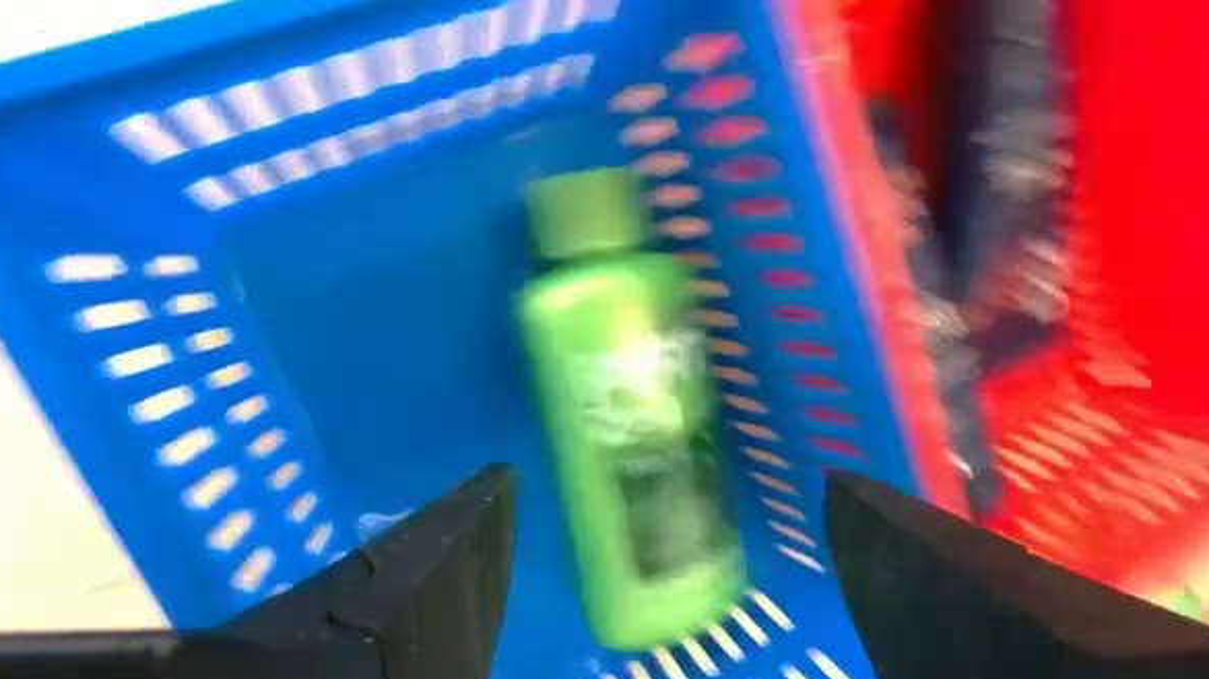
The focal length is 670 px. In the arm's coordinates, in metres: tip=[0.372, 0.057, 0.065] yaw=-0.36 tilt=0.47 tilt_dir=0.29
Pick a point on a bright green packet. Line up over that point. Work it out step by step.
Bright green packet: at (628, 475)
Spot straight below the gripper: (624, 470)
Error right in the picture ≈ 0.000 m
Error up in the picture ≈ -0.001 m
Picture right, in the arm's axes = (cos(yaw), sin(yaw)) = (cos(-0.36), sin(-0.36)) = (0.936, -0.352)
Picture up, in the arm's axes = (-sin(yaw), cos(yaw)) = (0.352, 0.936)
Move = error right × picture right + error up × picture up = 0.000 × (0.936, -0.352) + (-0.001) × (0.352, 0.936) = (0.000, -0.001) m
New position = tip + move = (0.372, 0.057) + (0.000, -0.001) = (0.372, 0.056) m
Distance to move = √(0.000² + (-0.001)²) = 0.001 m
Already lined up (within 0.02 m)? 0.001 < 0.02, so yes
